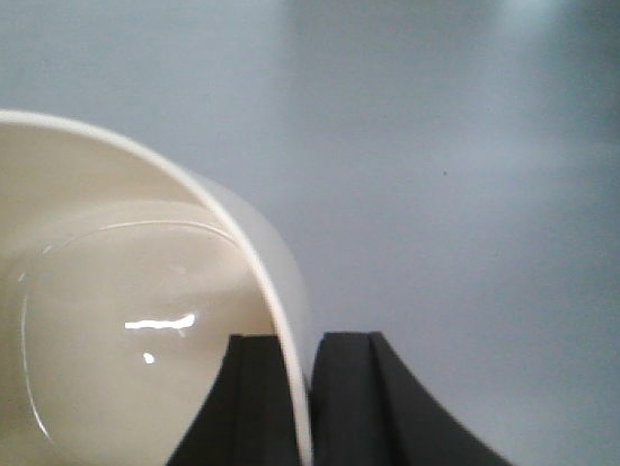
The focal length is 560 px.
[request] So how far is the point at x=607, y=216 from the point at x=212, y=334?
A. 6.7 ft B. 4.5 ft
[reply] B. 4.5 ft
[request] From where the camera stands, is the point at x=494, y=165 or the white bin seen at x=91, y=331 closer?
A. the white bin seen at x=91, y=331 B. the point at x=494, y=165
[reply] A. the white bin seen at x=91, y=331
[request] Give an estimate of the distance between the point at x=374, y=56 and the white bin seen at x=91, y=331.
A. 3.0 ft B. 9.7 ft C. 1.7 ft D. 5.4 ft
[reply] D. 5.4 ft
